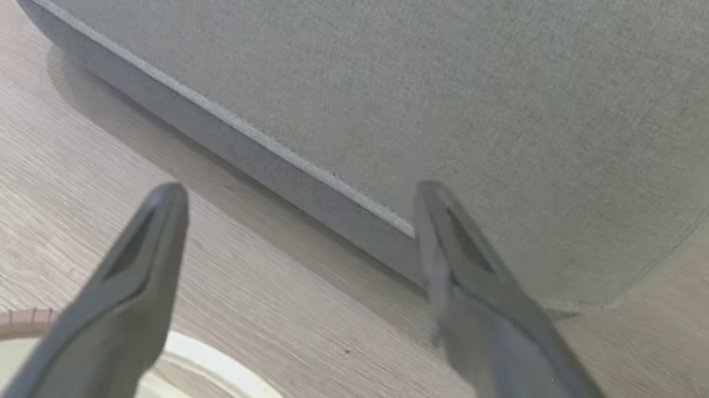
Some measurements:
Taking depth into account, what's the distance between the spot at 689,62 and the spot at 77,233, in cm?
41.7
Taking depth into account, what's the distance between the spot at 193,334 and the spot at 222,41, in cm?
21.0
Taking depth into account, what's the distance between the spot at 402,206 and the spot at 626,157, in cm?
13.1
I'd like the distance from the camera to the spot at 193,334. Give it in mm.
418
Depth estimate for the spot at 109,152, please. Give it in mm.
498
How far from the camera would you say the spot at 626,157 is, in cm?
28.0
